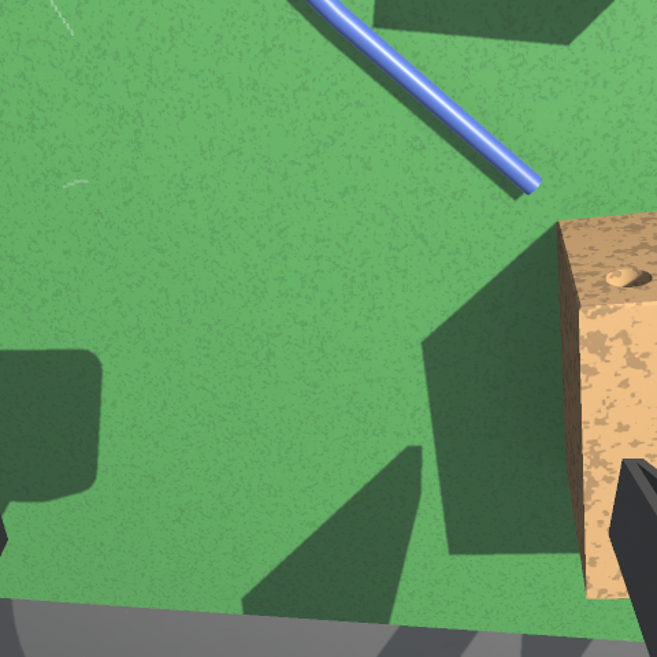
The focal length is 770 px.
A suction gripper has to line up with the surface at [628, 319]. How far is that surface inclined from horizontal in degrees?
approximately 0 degrees

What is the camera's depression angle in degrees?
approximately 61 degrees

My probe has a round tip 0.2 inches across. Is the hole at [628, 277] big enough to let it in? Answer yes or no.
yes

